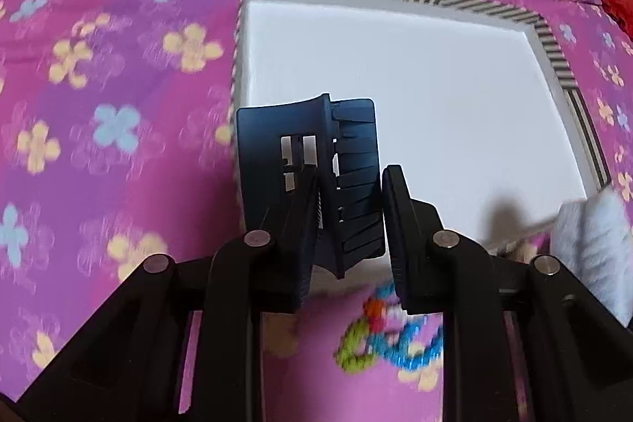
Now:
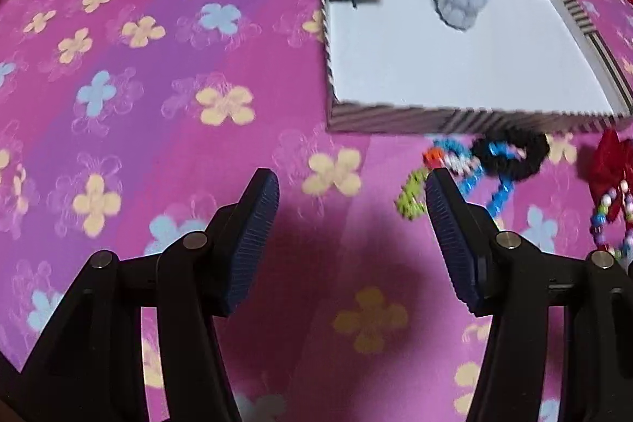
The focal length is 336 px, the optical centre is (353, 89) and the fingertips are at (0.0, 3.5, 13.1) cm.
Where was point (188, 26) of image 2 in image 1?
[83, 143]
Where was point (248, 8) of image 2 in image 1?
[147, 105]
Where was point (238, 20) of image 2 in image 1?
[137, 129]
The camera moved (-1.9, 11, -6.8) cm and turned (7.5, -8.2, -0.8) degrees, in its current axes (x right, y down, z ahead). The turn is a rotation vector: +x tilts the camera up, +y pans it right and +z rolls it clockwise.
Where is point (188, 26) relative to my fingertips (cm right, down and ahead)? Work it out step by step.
In image 1: (83, 143)
Lens distortion: too large to triangulate
Depth ≈ 25.9 cm
Right of the camera ≈ -14.1 cm
Down from the camera ≈ -5.4 cm
Offset = (right, down, depth) − fingertips = (-14.1, -5.4, 25.9) − (0.0, 3.5, 13.1) = (-14.1, -8.9, 12.8) cm
Between the fingers? no
